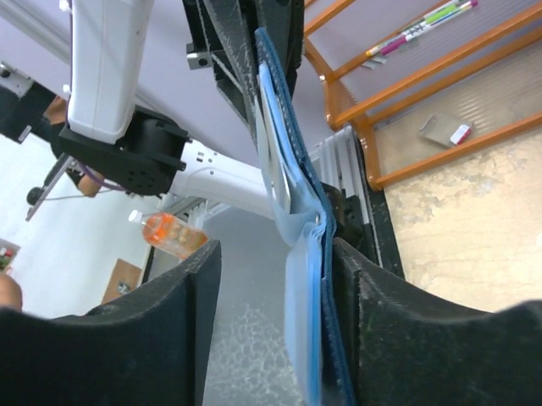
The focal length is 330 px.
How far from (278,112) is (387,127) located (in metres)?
0.605

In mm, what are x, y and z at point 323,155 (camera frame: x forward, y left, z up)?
(769, -107, 121)

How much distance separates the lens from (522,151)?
1.554ft

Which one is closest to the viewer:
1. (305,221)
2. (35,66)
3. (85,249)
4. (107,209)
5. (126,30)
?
(305,221)

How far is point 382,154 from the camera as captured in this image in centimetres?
65.4

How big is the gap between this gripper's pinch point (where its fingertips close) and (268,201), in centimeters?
30.7

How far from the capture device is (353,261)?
0.111 metres

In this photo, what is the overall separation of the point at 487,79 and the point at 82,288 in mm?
2755

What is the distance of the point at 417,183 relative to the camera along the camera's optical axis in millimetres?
569

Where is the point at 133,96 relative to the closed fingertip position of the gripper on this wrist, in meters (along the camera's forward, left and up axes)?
(0.198, 0.150, 0.133)

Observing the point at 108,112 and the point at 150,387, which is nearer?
the point at 150,387

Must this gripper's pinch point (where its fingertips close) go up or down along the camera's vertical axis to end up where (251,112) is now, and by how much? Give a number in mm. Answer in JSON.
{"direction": "up", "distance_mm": 65}

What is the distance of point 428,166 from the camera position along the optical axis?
0.552 metres

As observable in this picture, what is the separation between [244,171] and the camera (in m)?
0.452

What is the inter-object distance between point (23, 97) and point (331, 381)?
1.203 metres

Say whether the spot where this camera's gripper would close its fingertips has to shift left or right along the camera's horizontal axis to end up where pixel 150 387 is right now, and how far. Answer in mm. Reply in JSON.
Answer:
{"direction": "left", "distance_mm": 26}

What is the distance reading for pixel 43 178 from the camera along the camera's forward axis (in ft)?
8.226

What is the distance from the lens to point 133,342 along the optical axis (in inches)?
2.41

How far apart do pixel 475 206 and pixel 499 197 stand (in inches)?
1.26

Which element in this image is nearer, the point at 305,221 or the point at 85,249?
the point at 305,221

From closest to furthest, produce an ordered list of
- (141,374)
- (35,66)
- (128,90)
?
(141,374), (128,90), (35,66)

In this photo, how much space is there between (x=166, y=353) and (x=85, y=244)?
2.920 metres

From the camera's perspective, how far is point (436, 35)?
0.495 metres

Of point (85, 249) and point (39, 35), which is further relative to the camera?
point (85, 249)

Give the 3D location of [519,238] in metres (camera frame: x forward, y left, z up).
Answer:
(0.424, -0.314, -0.040)

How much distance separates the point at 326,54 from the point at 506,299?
1.564ft

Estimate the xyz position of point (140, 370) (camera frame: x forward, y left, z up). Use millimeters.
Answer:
(65, 27, -32)
